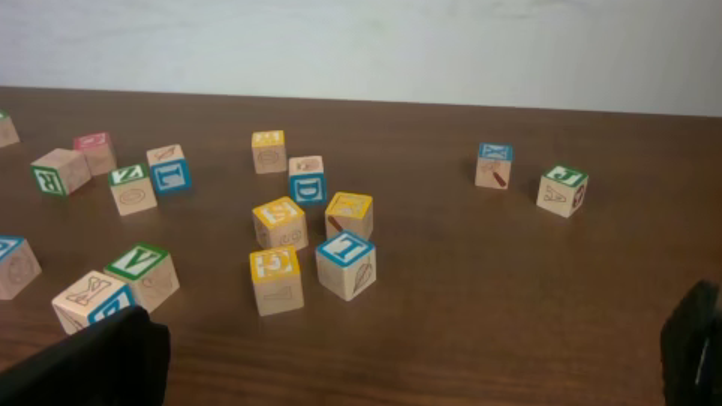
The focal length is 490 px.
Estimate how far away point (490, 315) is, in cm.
32.0
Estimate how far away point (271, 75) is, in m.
0.632
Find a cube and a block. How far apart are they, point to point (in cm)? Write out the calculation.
Cube: at (273, 264), depth ≈ 31.8 cm
Block: at (346, 265), depth ≈ 31.6 cm
Difference across the image ≈ 4.8 cm
Depth difference = 31.8 - 31.6 = 0.2 cm
Total distance = √(difference across the image² + depth difference²) = √(4.8² + 0.2²) = 4.8 cm
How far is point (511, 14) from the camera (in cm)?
56.3
